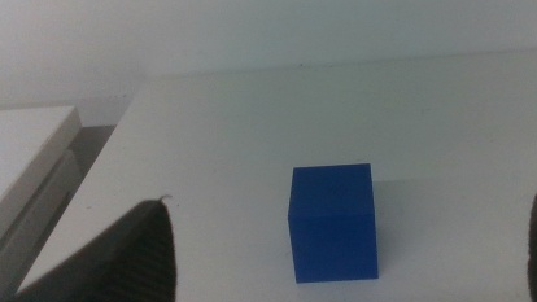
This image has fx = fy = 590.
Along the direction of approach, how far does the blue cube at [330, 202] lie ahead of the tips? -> Roughly 19.8cm
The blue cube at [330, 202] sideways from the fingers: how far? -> 0.5cm to the left
